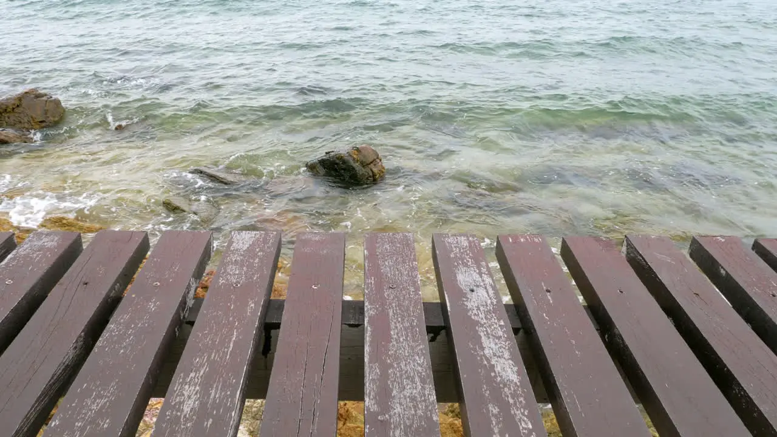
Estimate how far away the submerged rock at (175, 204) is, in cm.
576.2
